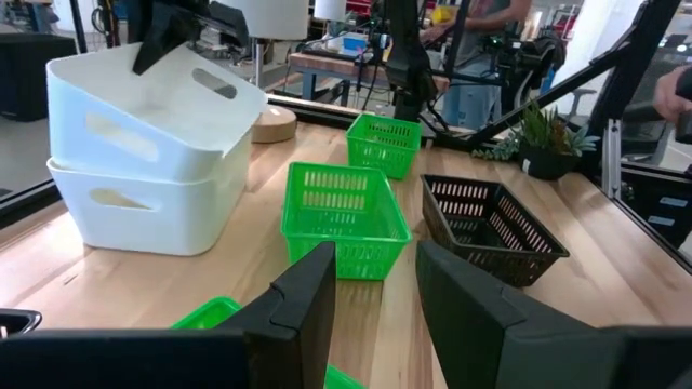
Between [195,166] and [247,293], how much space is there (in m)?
0.118

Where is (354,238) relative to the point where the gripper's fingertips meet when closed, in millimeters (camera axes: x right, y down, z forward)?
(-6, 16, 190)

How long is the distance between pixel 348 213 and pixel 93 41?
485.6 cm

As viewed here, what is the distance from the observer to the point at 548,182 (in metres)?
0.644

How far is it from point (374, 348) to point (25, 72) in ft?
12.140

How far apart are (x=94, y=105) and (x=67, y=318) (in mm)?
161

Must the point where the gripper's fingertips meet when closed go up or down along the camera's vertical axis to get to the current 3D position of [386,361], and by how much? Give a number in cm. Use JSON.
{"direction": "down", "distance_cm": 10.1}

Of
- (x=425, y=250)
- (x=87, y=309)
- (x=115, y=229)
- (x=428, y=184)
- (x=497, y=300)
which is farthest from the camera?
(x=428, y=184)

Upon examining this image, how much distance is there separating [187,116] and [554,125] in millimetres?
575

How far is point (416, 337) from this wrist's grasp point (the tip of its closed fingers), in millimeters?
196

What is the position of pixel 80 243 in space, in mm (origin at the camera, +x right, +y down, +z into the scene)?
(-259, 45, 335)

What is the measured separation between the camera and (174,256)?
339 millimetres

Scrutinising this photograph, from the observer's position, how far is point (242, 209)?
433 millimetres

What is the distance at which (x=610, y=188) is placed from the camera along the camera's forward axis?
607mm

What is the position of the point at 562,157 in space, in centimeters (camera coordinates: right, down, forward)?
(37.0, -6.9, 60.1)

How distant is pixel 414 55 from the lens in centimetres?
62.7

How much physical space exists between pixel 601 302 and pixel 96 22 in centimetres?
512.7

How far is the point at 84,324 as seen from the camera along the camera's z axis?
0.847 feet

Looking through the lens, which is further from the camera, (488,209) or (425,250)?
(488,209)

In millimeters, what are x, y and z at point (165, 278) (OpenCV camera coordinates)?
(-163, 72, 310)

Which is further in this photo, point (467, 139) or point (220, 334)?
point (467, 139)

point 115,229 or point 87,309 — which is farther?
point 115,229

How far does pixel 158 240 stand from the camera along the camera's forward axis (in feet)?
1.076

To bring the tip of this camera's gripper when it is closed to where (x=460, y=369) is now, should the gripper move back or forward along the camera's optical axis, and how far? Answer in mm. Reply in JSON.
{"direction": "back", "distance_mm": 33}

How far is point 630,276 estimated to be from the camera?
404 mm

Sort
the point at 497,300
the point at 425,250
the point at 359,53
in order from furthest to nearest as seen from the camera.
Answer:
the point at 359,53
the point at 425,250
the point at 497,300

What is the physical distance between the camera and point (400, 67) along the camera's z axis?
2.115ft
